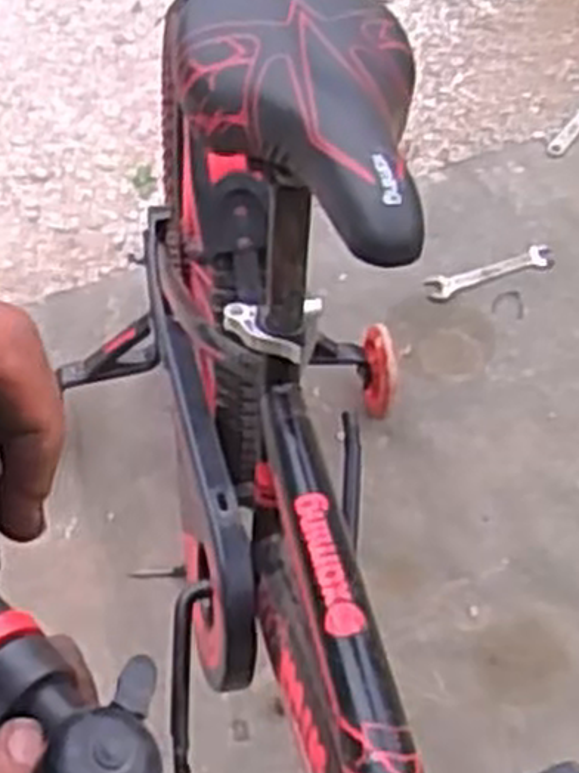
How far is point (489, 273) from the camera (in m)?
1.438
